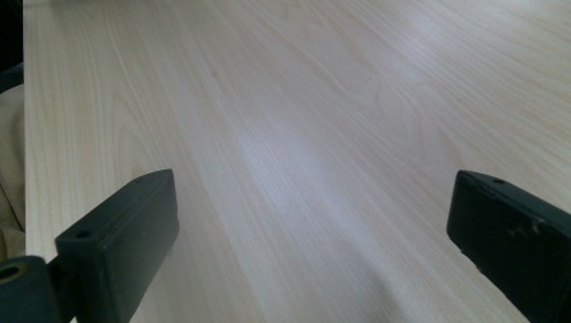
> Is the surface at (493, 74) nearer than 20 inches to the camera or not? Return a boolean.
true
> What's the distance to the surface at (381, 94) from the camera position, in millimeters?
213 millimeters
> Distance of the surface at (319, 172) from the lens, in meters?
0.18 meters
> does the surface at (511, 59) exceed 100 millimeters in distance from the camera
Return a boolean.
true
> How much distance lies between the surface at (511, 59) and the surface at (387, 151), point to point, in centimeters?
13 centimeters
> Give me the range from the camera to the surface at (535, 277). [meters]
0.07 meters
